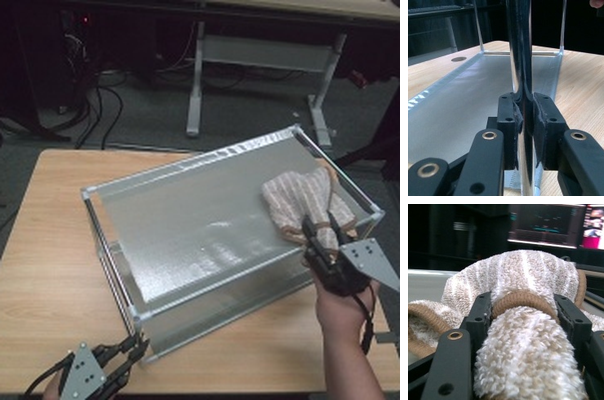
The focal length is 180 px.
The camera is separated from the point at column 474, row 344 by 0.08 m.
Between the point at column 579, row 329 and the point at column 437, row 268, the one that comes first in depth is the point at column 579, row 329.
A straight line from the point at column 558, row 362 to the point at column 468, row 222 would be 2.09 m long.
In this image, the depth of the point at column 558, row 362 is roughly 0.06 m.
From the viewpoint, the point at column 459, row 251 is farther than the point at column 449, row 248 by approximately 0.44 m.
